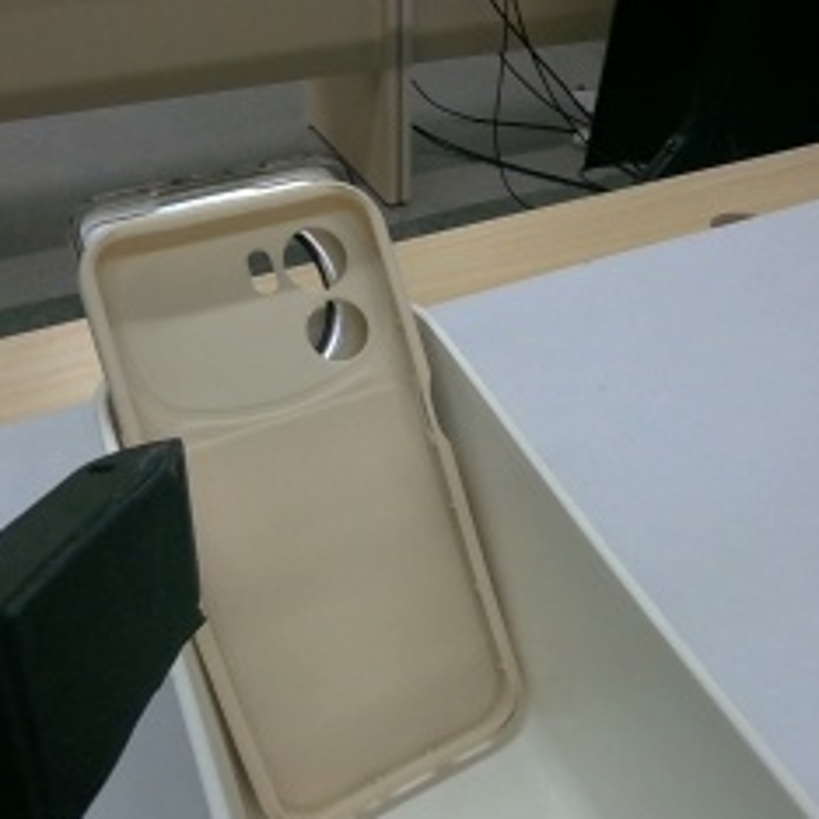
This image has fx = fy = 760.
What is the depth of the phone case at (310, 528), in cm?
21.1
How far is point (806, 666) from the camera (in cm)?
26.1
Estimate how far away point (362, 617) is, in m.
0.22
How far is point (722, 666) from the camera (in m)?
0.26
